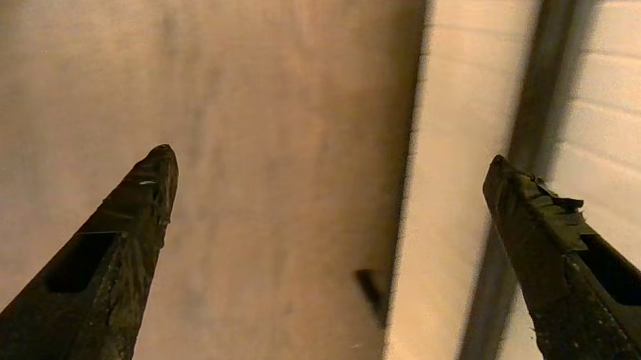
> Depth estimate for point (574, 20), please. Give it in inches. Format: JSON
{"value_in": 7.6}
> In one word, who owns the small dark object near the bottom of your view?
Unknown
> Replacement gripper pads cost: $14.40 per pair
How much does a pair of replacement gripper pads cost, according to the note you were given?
A pair of replacement gripper pads costs $14.40.
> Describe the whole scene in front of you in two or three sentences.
Two dark, worn gripper fingers reach in from the left and right edges over a brownish, wood-like surface. On the right are pale, panel-like surfaces with a dark strip running between them. A small dark object lies near the bottom, beside the edge of the pale part.
